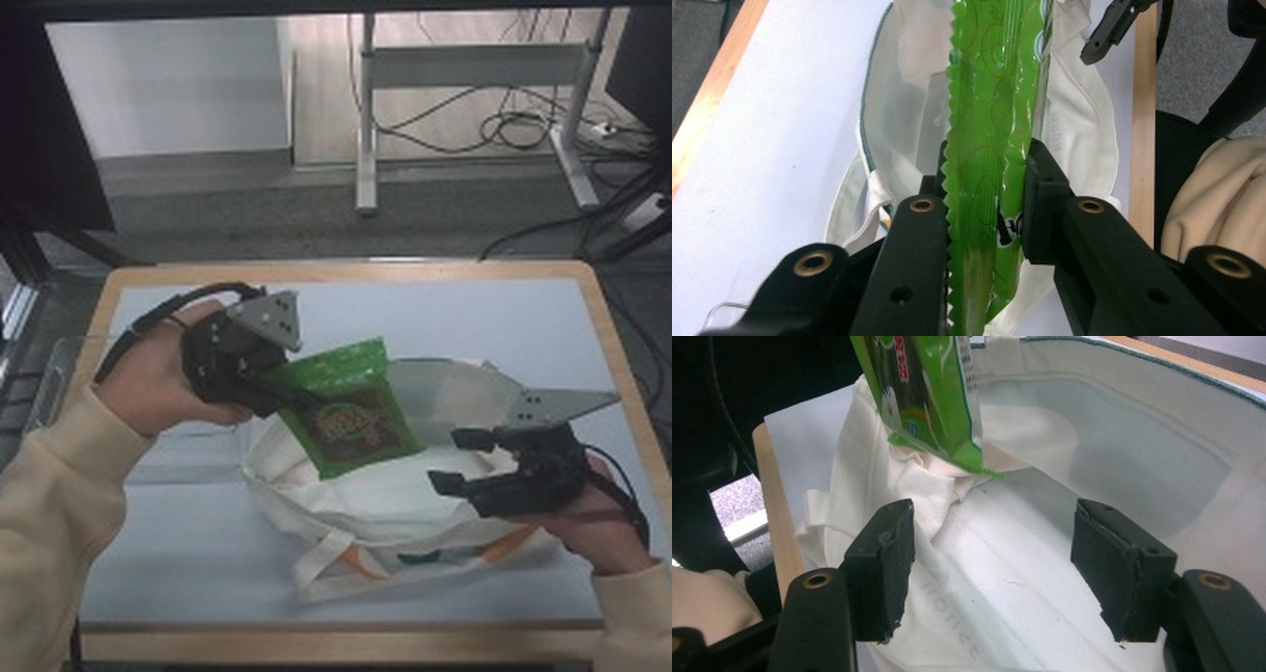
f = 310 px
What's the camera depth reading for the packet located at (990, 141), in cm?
approximately 9.0 centimetres
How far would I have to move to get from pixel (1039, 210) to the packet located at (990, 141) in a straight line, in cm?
approximately 2.4 centimetres
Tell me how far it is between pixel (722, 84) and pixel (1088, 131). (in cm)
approximately 47.7 centimetres
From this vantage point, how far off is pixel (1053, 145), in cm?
approximately 28.5 centimetres
